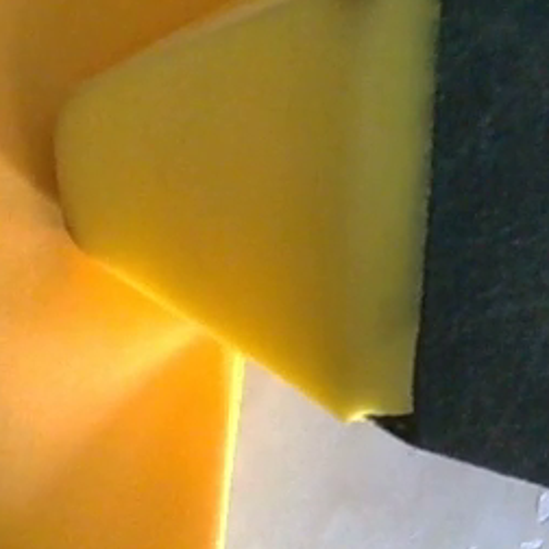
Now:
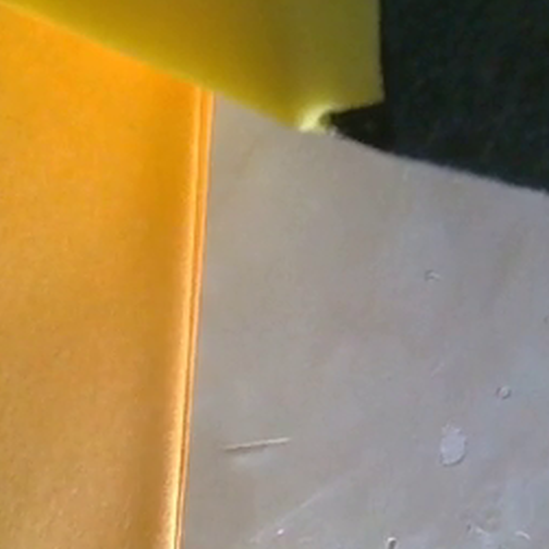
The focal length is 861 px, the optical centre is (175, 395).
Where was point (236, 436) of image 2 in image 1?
out of view
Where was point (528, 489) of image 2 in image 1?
out of view
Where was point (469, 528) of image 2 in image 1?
out of view
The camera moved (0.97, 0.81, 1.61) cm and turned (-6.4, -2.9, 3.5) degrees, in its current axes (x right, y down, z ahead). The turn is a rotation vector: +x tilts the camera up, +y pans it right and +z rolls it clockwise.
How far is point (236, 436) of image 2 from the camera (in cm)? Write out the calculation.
Match in image 1: out of view, so can't triangulate
Depth ≈ 10.1 cm
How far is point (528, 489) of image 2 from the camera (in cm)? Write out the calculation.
Match in image 1: out of view, so can't triangulate
Depth ≈ 15.2 cm
